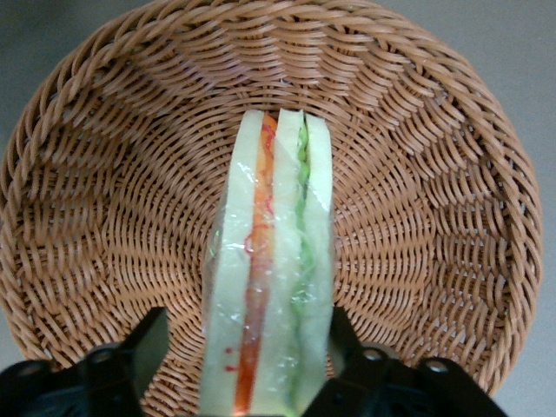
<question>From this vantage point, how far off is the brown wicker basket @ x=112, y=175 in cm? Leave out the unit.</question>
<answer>21.1</answer>
